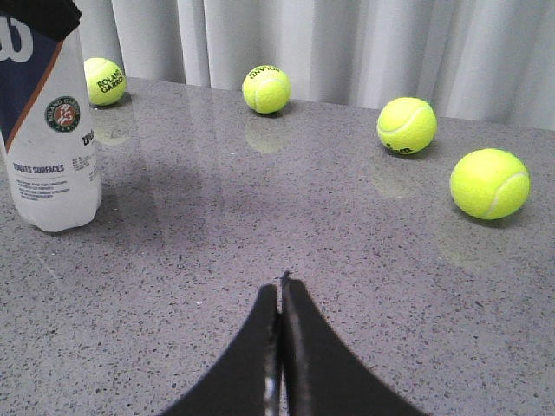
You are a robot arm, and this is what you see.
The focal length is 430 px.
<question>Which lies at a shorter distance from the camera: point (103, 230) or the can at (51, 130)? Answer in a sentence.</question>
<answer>That would be the can at (51, 130).</answer>
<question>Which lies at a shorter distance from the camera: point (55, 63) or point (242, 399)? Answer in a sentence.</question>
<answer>That would be point (242, 399).</answer>
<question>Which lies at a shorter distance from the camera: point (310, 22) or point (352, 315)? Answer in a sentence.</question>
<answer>That would be point (352, 315).</answer>
